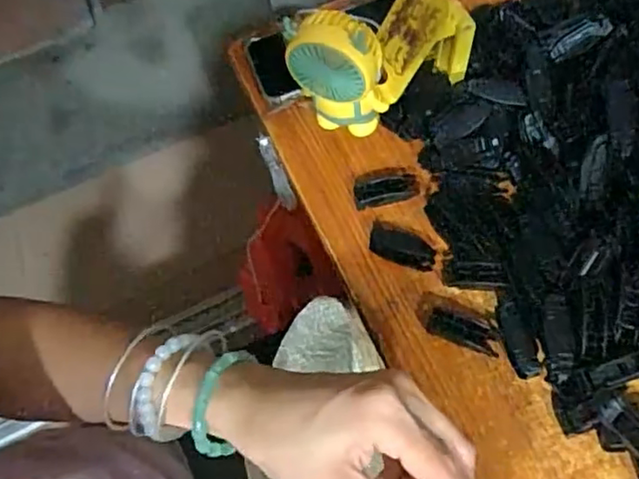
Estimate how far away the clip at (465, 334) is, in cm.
39.3
